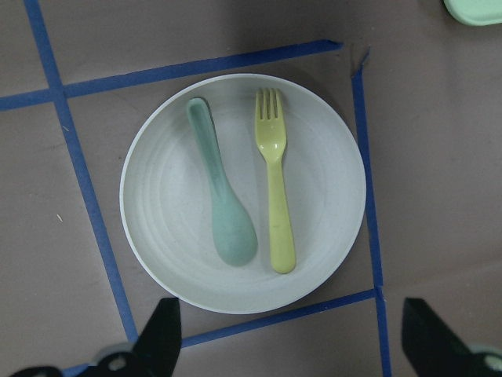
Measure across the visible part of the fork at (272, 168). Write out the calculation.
Real span ≈ 15.8 cm
Edges: (266, 88), (281, 272)
Span in pixels = √((281 - 266)² + (272 - 88)²) = 185 px
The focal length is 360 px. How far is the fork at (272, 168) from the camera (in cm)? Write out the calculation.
Depth = focal length × real span / span in pixels = 360 × 15.8 / 185 = 30.7 cm
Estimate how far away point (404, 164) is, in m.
0.340
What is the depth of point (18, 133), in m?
0.280
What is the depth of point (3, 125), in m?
0.276
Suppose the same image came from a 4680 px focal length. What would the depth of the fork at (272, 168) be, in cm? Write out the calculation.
Depth = focal length × real span / span in pixels = 4680 × 15.8 / 185 = 399.7 cm
